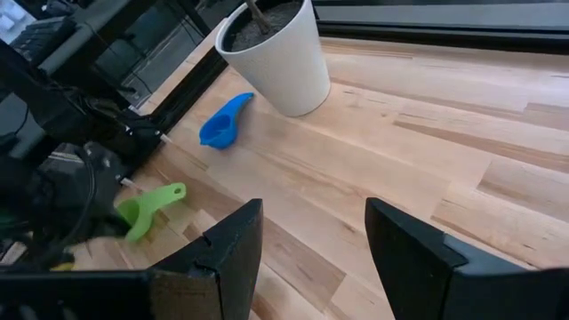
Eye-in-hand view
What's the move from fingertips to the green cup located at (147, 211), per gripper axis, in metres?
left: 0.224, then down: 0.166, then forward: 0.281

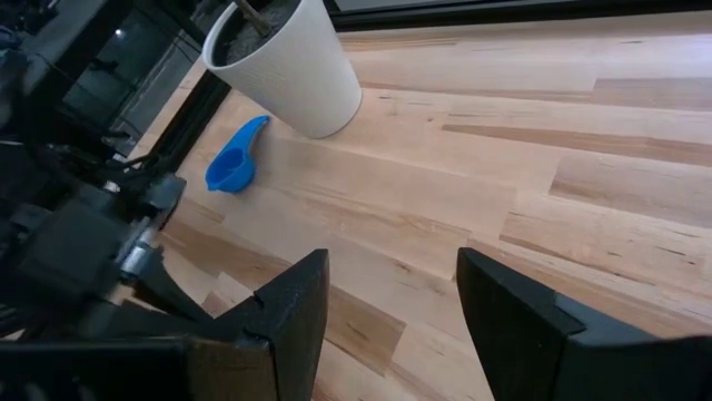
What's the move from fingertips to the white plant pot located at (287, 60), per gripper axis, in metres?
left: 0.079, then up: 0.061, then forward: 0.256

